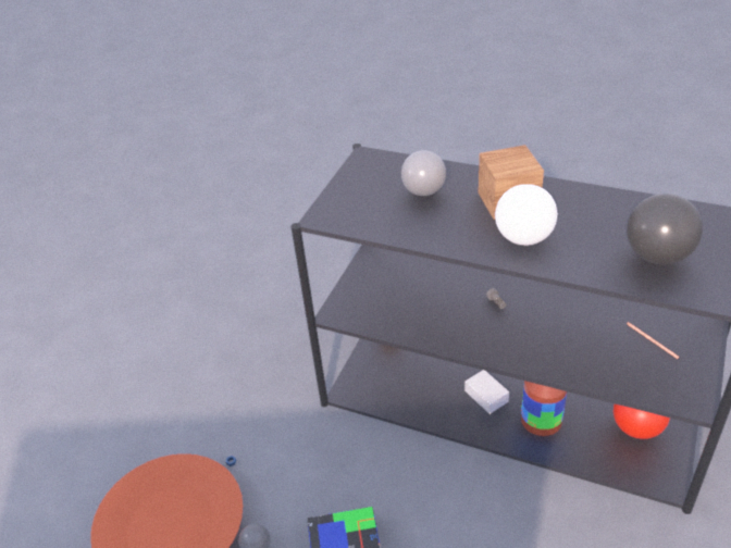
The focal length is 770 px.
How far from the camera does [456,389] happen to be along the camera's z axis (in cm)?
114.3

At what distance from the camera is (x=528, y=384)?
103.4 centimetres

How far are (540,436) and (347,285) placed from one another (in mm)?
339

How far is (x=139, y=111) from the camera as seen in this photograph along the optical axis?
1.87 m

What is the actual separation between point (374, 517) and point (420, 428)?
14.8 cm

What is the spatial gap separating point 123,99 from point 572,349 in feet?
4.58

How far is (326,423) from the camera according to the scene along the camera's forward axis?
44.14 inches

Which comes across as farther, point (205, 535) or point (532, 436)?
point (532, 436)

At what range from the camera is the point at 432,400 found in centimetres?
113.0

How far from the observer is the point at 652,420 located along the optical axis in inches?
39.91

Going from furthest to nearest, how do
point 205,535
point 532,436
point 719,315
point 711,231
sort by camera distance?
point 532,436
point 205,535
point 711,231
point 719,315

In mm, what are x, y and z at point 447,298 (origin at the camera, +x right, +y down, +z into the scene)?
(112, 33, 1053)

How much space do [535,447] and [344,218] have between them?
0.42 metres

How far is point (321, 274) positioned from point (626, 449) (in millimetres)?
588

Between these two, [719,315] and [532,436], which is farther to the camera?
[532,436]

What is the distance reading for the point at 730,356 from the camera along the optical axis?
1.17 metres

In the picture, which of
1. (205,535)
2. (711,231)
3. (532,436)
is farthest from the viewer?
(532,436)

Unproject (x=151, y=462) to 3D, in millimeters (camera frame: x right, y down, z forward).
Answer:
(-296, 261, 1065)

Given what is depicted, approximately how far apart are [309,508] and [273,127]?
998 mm

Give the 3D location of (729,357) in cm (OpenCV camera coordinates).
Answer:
(54.4, 12.5, 116.4)

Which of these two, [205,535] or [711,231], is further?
[205,535]

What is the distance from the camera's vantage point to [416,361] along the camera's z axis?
3.904ft

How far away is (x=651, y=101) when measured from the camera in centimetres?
173.6
